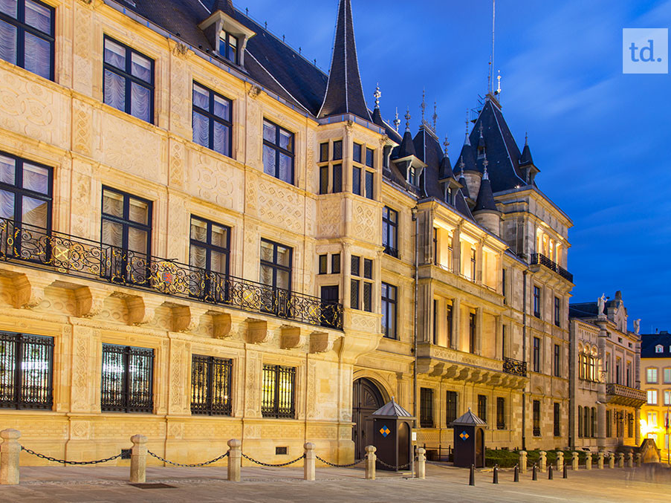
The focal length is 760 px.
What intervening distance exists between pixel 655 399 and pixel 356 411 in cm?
6175

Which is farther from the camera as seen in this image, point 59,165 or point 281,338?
point 281,338

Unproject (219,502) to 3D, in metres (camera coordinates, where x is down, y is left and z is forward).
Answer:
(4.28, 1.97, 12.95)

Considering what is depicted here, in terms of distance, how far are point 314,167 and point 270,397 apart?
24.9 feet

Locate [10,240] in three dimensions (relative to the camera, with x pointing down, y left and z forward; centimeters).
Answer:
(-23, 656, 1537)

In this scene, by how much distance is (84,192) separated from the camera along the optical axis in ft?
57.6

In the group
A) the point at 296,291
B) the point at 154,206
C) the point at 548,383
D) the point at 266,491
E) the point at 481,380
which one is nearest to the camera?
the point at 266,491

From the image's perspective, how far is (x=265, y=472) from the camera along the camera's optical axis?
19565 millimetres

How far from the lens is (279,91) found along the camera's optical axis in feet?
82.2

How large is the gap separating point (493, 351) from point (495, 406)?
10.1 feet

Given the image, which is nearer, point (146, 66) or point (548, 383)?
point (146, 66)

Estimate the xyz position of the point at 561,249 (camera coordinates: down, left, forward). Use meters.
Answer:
(-0.15, -15.23, 51.23)

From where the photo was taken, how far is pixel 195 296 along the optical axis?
64.8ft

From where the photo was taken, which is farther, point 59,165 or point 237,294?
point 237,294

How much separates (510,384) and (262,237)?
20.8 meters

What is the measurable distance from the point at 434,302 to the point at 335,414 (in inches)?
371

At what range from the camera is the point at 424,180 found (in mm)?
34400

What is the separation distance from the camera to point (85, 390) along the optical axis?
17.0 metres

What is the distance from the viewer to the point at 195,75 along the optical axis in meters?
20.9

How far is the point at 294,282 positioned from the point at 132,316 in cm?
681

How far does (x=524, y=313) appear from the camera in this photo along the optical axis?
1679 inches

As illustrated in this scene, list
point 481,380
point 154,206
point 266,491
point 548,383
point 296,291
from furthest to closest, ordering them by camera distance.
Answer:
1. point 548,383
2. point 481,380
3. point 296,291
4. point 154,206
5. point 266,491

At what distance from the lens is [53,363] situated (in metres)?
16.7
